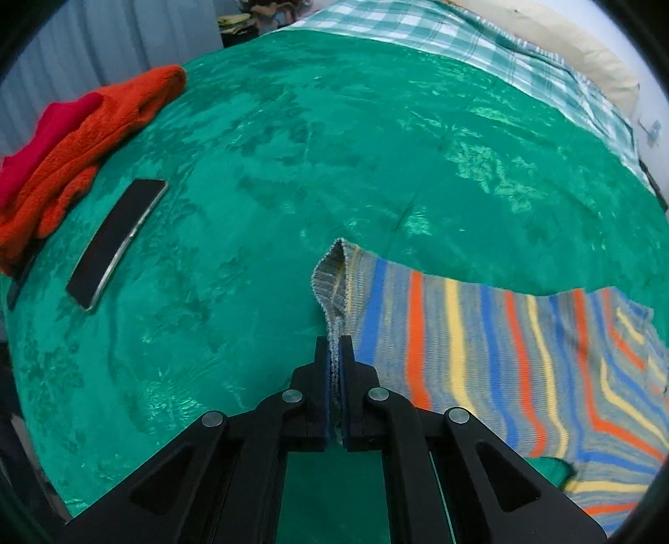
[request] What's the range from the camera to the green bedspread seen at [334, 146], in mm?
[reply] 218 mm
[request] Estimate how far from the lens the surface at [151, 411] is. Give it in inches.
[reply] 4.3 in
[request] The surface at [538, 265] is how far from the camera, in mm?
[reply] 158 mm
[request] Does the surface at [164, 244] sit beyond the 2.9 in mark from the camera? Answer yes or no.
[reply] yes
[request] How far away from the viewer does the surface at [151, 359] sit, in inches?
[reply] 4.9 in
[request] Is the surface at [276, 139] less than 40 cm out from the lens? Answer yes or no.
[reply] yes
